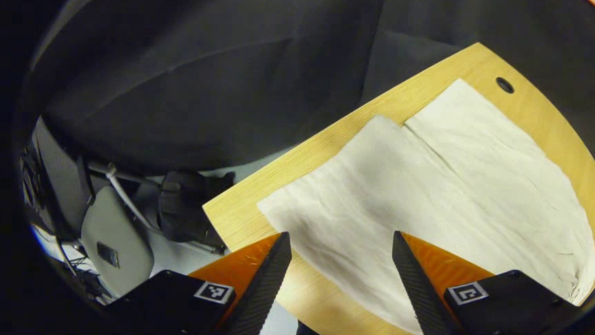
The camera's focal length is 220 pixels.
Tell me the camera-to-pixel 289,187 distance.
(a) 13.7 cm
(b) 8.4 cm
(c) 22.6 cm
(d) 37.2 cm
c

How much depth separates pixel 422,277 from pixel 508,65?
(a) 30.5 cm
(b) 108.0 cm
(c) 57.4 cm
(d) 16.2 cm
d

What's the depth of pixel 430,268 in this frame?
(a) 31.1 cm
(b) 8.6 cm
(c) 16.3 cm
b

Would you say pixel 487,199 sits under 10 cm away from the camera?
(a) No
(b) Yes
a

